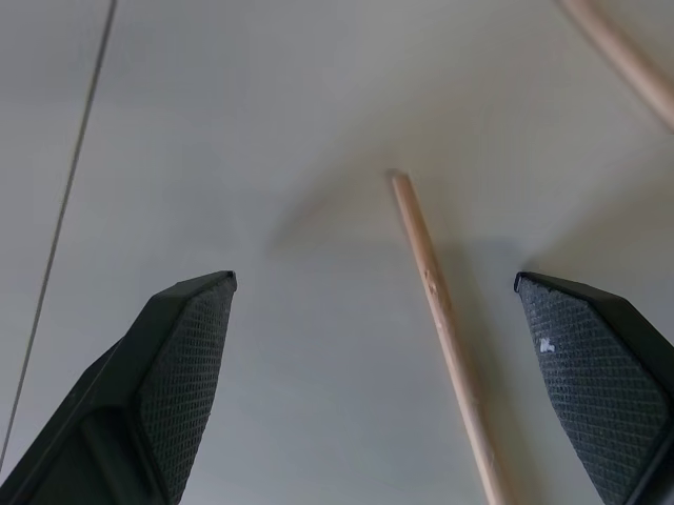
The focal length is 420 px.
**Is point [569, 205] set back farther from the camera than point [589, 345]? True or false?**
true

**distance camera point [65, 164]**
Point [65, 164] is at a depth of 0.128 metres.

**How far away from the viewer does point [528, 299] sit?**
Point [528, 299] is at a depth of 0.098 metres.

